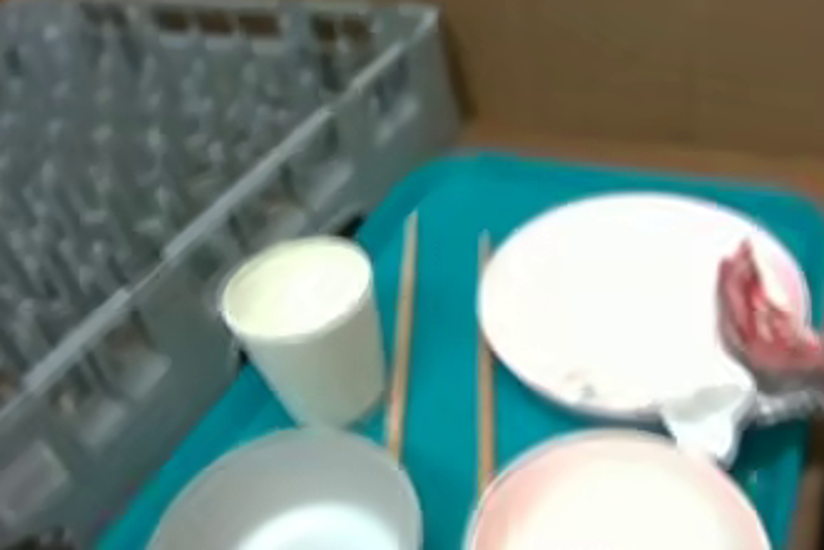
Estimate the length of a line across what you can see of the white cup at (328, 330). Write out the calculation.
True size ≈ 6.9 cm
Edges: (242, 343), (378, 324)
Size in the image = √((378 - 242)² + (343 - 324)²) = 137 px
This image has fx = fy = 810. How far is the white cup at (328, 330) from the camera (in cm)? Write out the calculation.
Distance from the camera = focal length · true size / size in the image = 810 · 6.9 / 137 = 40.8 cm
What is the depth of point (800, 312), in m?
0.44
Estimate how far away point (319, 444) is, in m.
0.39
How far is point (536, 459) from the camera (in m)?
0.36
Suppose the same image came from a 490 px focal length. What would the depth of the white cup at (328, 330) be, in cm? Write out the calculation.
Distance from the camera = focal length · true size / size in the image = 490 · 6.9 / 137 = 24.7 cm
